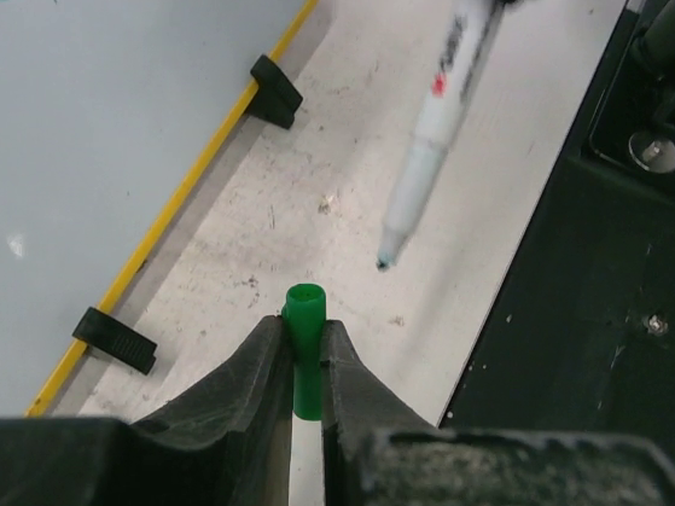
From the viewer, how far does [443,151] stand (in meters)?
0.114

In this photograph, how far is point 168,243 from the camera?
0.827 ft

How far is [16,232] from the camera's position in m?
0.181

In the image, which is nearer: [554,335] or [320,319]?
[320,319]

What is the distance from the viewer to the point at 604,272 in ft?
0.903

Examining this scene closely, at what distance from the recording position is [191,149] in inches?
9.44

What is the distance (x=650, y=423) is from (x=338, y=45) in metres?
0.265

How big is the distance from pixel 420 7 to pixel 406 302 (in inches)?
8.15

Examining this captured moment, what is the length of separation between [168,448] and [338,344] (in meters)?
0.078

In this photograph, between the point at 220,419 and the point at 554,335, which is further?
the point at 554,335

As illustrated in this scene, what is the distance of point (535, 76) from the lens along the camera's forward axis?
0.332m

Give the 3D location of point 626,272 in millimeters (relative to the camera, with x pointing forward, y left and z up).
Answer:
(277, -152, -10)

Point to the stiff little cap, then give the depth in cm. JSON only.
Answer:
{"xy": [303, 306], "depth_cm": 13.6}

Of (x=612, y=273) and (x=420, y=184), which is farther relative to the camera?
(x=612, y=273)

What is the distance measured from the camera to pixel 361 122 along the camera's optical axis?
0.299 meters

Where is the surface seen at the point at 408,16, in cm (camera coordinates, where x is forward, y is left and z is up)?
(34.2, -4.6, 15.3)

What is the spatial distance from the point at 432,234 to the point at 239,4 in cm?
14.8

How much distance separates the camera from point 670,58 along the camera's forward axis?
311 millimetres
